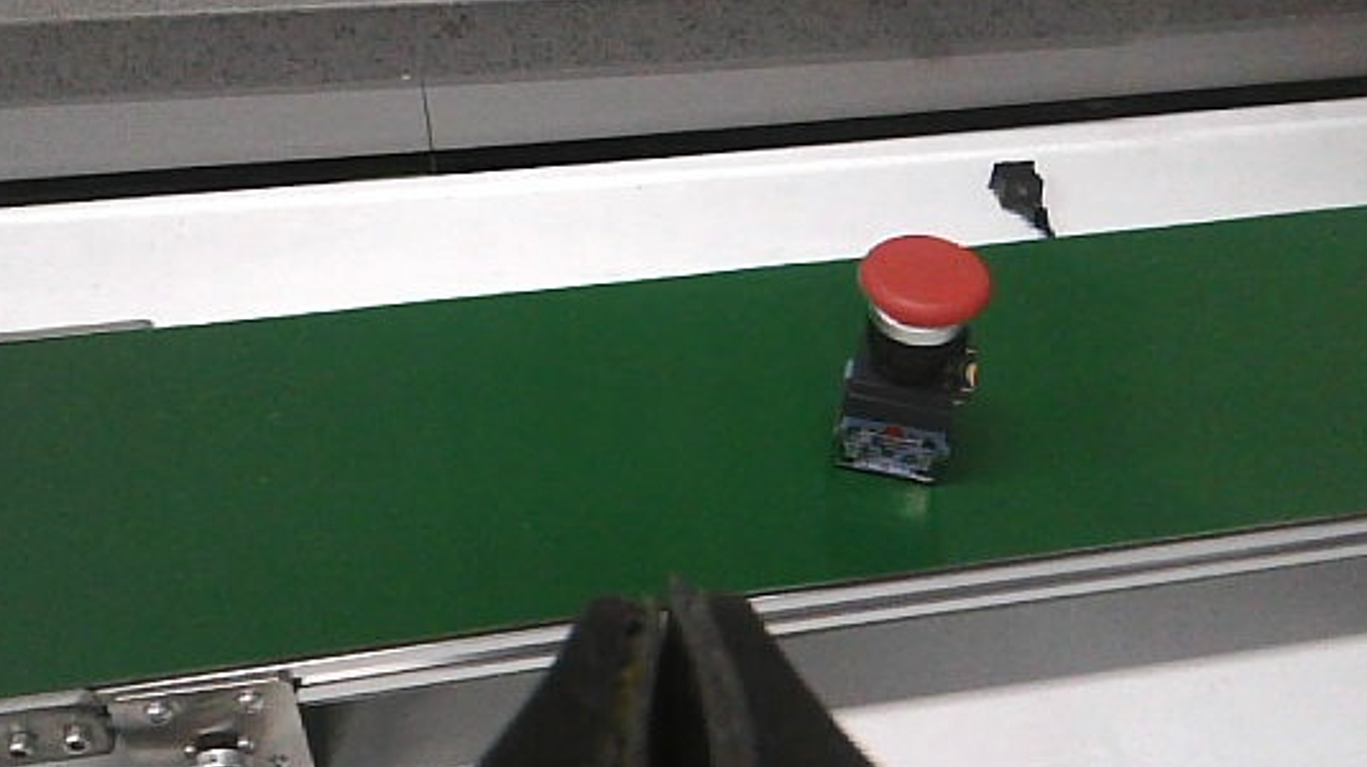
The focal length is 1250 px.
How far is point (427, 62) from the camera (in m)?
0.59
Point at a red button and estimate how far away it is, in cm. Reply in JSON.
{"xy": [921, 279], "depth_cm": 35.6}
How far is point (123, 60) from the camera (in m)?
0.56
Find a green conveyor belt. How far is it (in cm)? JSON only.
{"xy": [182, 499], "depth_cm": 39.4}
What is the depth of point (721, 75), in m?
0.63
